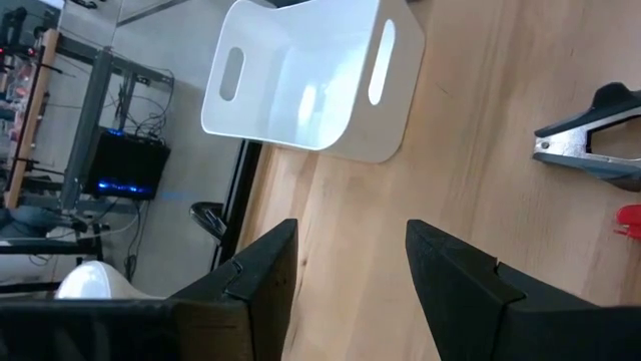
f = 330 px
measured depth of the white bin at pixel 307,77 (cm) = 35.4
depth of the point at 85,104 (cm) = 240.2
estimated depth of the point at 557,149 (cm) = 18.5
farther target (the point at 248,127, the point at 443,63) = point at 248,127
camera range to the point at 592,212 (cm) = 18.2
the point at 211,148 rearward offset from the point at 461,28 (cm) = 191.3
